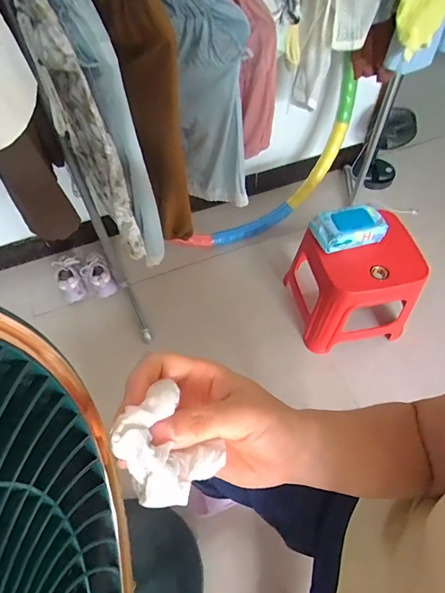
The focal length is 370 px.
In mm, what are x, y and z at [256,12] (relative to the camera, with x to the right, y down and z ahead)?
(56, -461, 594)

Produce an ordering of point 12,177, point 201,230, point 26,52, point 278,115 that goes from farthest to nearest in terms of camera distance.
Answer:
point 201,230 → point 278,115 → point 26,52 → point 12,177

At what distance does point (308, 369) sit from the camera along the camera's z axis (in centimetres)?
119.4

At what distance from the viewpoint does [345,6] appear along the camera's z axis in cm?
74.6

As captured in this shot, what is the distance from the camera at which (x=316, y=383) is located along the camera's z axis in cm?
119.9

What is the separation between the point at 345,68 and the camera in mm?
925

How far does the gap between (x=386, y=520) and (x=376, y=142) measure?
1.320 m

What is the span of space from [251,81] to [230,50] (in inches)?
3.95

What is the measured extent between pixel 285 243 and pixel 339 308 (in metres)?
0.483

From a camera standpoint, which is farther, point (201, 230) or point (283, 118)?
point (201, 230)

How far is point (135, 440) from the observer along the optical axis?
17.6cm

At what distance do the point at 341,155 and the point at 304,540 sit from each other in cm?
133.8

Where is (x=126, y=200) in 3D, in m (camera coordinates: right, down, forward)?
(-0.185, -0.184, 0.705)

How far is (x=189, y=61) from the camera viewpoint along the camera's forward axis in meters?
0.650

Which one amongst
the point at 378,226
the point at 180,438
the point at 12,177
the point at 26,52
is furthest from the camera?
the point at 378,226

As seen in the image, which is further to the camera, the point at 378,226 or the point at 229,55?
the point at 378,226

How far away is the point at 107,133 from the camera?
60.2cm

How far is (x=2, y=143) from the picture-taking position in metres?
0.480

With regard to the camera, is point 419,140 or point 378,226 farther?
point 419,140

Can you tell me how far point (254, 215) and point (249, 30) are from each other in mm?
829

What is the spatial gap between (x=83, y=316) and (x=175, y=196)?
0.582 m

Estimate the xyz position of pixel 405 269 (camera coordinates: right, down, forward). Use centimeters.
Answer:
(44.7, -6.6, 89.6)

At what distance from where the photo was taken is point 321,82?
3.183 feet
